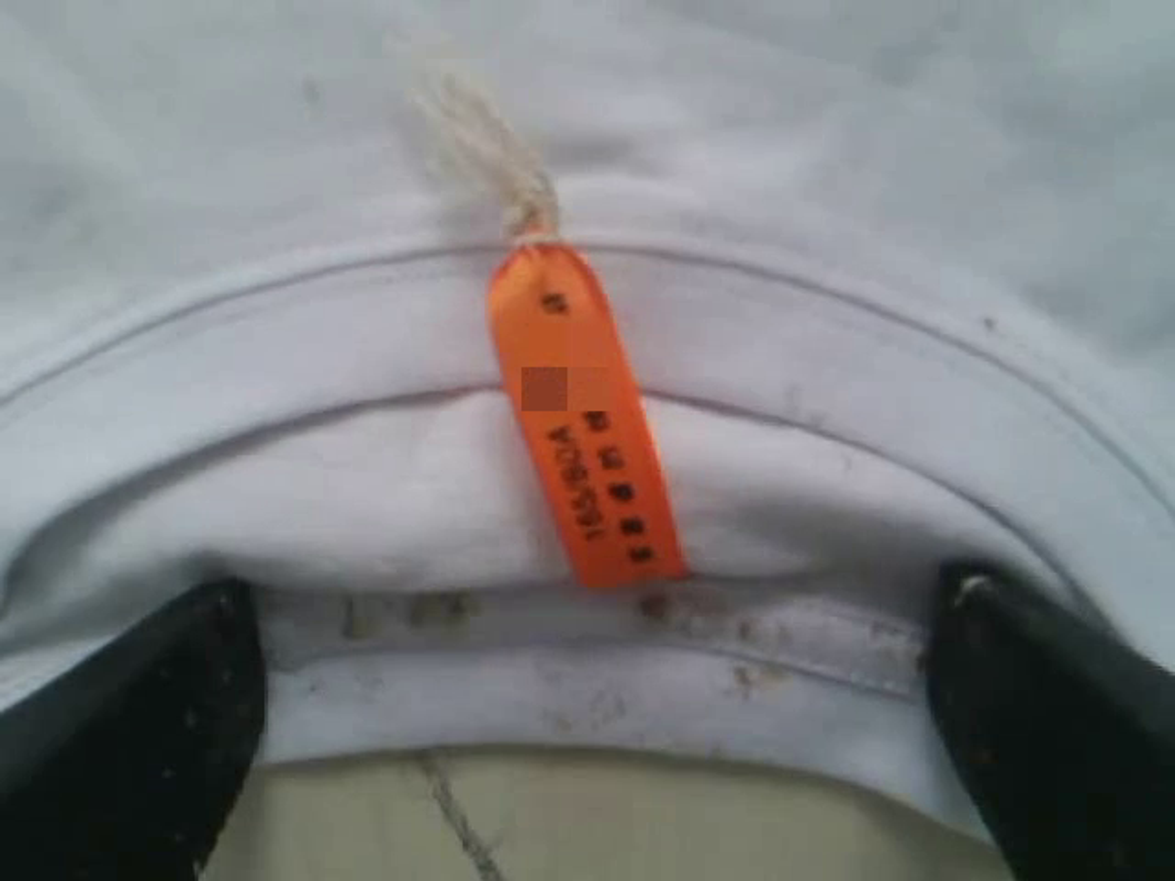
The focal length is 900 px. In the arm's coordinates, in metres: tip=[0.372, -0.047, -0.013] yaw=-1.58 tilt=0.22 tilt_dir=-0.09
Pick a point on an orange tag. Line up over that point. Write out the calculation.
Orange tag: at (570, 380)
Where the gripper would land: (596, 640)
Error right in the picture ≈ -0.003 m
Error up in the picture ≈ 0.037 m
Picture right, in the arm's axes = (cos(yaw), sin(yaw)) = (cos(-1.58), sin(-1.58)) = (-0.009, -1.000)
Picture up, in the arm's axes = (-sin(yaw), cos(yaw)) = (1.000, -0.009)
Move = error right * picture right + error up * picture up = -0.003 * (-0.009, -1.000) + 0.037 * (1.000, -0.009) = (0.037, 0.003) m
Target = tip + move = (0.372, -0.047) + (0.037, 0.003) = (0.409, -0.044) m
Distance to move = sqrt(0.037^2 + 0.003^2) = 0.037 m
Lined up to begin with (within 0.02 m)? 0.037 >= 0.02, so no
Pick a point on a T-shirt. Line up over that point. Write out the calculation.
T-shirt: at (874, 228)
Where the gripper would land: (596, 640)
Error right in the picture ≈ 0.035 m
Error up in the picture ≈ 0.054 m
Picture right, in the arm's axes = (cos(yaw), sin(yaw)) = (cos(-1.58), sin(-1.58)) = (-0.009, -1.000)
Picture up, in the arm's axes = (-sin(yaw), cos(yaw)) = (1.000, -0.009)
Move = error right * picture right + error up * picture up = 0.035 * (-0.009, -1.000) + 0.054 * (1.000, -0.009) = (0.054, -0.035) m
Target = tip + move = (0.372, -0.047) + (0.054, -0.035) = (0.426, -0.082) m
Distance to move = sqrt(0.054^2 + (-0.035)^2) = 0.064 m
Lined up to begin with (within 0.02 m)? 0.064 >= 0.02, so no
